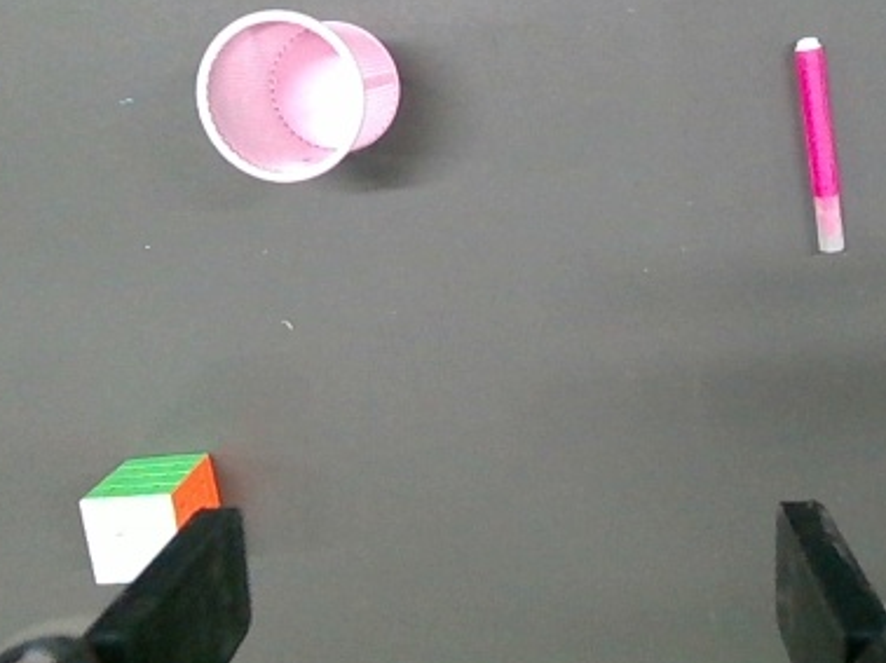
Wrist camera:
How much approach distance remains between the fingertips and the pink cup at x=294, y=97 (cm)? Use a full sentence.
Along where the gripper points, the separation between its tips and the pink cup at x=294, y=97 is 39 cm.

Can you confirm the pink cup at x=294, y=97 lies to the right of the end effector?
no

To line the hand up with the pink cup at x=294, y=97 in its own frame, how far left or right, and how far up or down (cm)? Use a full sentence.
Aligning the claw with the pink cup at x=294, y=97 in the gripper's own frame takes 16 cm left and 10 cm up.

